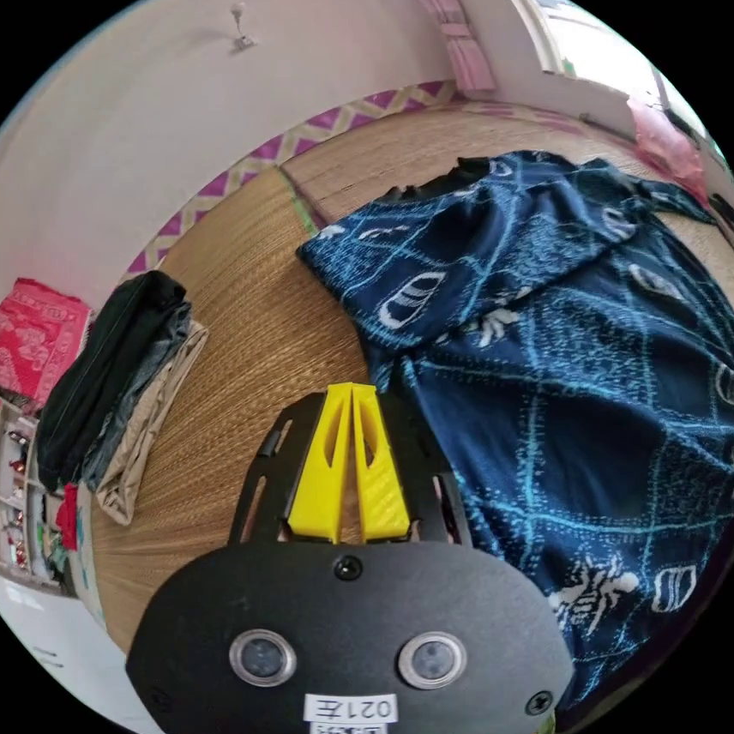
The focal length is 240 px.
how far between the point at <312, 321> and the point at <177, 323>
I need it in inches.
approximately 11.0 inches
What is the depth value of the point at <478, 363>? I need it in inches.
approximately 8.0 inches
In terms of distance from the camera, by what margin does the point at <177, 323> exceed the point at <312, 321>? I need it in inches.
approximately 2.1 inches
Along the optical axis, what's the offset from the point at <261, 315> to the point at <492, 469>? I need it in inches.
approximately -7.4 inches
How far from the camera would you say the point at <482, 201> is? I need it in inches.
approximately 11.7 inches
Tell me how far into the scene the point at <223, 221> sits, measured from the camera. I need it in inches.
approximately 34.6 inches
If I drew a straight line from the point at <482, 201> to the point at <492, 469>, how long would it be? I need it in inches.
approximately 14.3 inches
